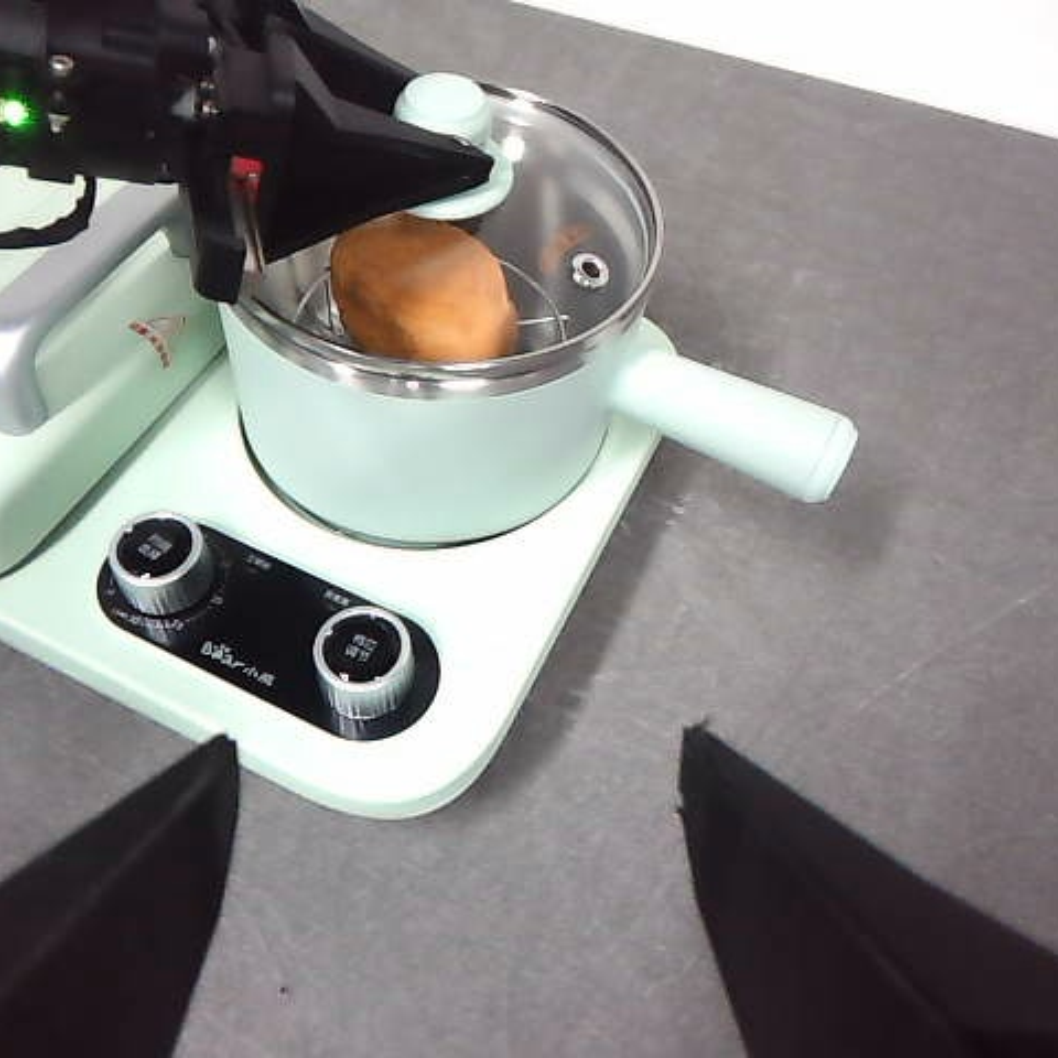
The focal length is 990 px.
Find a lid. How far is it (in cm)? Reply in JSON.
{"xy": [576, 230], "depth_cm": 37.5}
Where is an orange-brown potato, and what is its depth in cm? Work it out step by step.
Location: (419, 285)
Endpoints: (333, 287), (505, 287)
Size in the image = 505 - 333 = 172 px
Actual size: about 6.1 cm
Depth = focal length * actual size / size in the image = 990 * 6.1 / 172 = 35.1 cm
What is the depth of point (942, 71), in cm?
64.4
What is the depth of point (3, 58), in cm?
24.8
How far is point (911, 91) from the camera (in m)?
0.660
